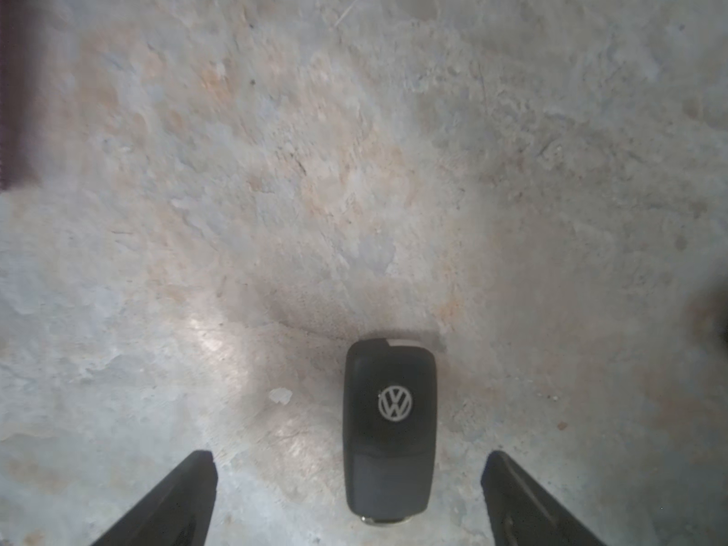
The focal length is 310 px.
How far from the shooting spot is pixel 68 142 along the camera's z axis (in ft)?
0.364

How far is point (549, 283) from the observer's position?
12.9 centimetres

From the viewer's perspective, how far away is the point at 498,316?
0.128 metres

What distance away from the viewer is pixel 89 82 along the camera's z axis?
11.1 cm

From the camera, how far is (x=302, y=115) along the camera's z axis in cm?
11.8

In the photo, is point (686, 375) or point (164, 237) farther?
point (686, 375)

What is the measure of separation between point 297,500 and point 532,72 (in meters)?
0.187

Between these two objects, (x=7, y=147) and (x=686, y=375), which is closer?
(x=7, y=147)

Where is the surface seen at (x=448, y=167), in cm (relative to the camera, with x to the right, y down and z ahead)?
(3.3, -3.8, 12.4)

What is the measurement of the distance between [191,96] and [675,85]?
187mm

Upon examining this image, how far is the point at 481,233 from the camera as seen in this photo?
0.126m

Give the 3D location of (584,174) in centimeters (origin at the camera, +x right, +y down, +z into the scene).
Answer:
(8.7, -3.6, 12.8)

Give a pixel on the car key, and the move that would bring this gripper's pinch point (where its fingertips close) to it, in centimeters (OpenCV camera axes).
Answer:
[389, 432], offset (1.4, 0.0, 1.7)

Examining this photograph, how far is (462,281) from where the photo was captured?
126 millimetres

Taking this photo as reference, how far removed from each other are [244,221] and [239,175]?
0.016m

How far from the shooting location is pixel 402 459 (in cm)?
11.1

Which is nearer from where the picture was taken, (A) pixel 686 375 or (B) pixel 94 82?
(B) pixel 94 82

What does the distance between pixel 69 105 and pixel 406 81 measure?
127 millimetres
